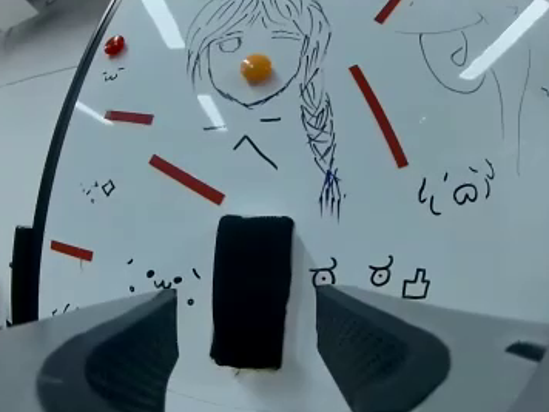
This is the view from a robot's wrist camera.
(1) gripper aperture needed for the eraser? A rough figure will do. Don't use digits.
Solution: five centimetres
